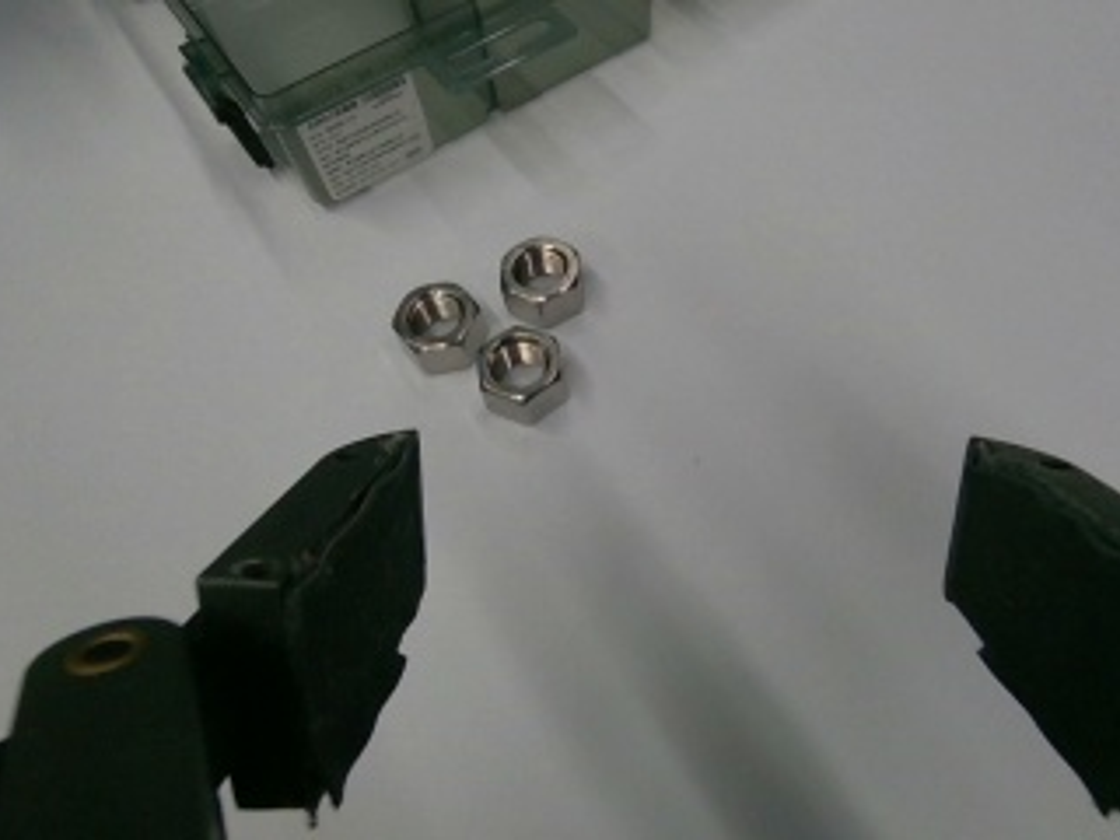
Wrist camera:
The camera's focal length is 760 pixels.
How wide do my fingers need to spread to hold the white label? Give it in millimetres. A rough figure will do.

~34 mm

i need the depth for the white label
Give it in millimetres. A rough figure will do.

~221 mm

